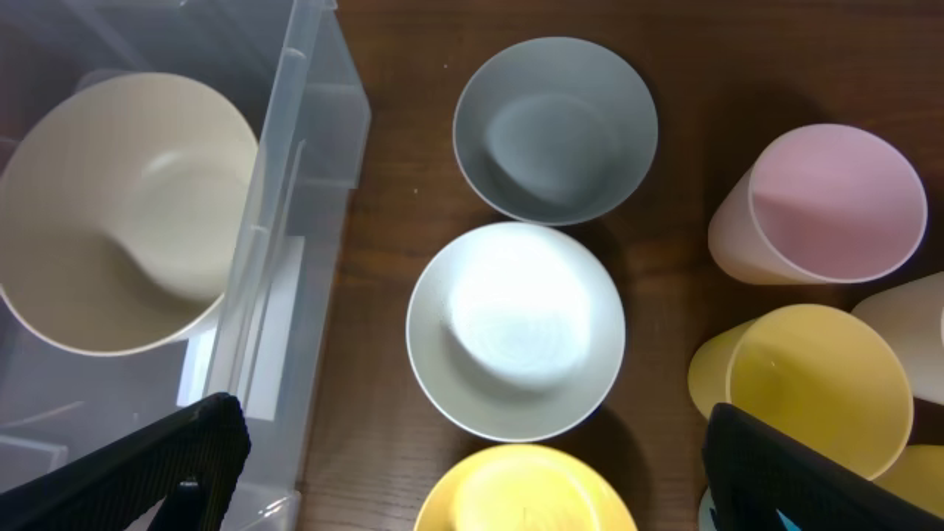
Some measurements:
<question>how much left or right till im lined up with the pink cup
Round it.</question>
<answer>20 centimetres to the right</answer>
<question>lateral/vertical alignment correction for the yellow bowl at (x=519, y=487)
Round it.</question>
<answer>3 centimetres to the right; 17 centimetres down</answer>
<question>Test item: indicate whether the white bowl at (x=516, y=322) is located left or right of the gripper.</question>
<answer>right</answer>
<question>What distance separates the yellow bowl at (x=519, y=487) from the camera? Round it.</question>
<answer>29 centimetres</answer>
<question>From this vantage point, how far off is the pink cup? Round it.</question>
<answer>27 centimetres</answer>
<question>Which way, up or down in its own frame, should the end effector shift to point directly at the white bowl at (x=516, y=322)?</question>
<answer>down</answer>
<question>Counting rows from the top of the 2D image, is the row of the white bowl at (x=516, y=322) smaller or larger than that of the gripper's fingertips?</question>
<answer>smaller</answer>
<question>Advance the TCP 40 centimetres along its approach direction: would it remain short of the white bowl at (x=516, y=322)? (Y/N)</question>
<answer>N</answer>
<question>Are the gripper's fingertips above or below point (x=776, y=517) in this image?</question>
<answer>above</answer>
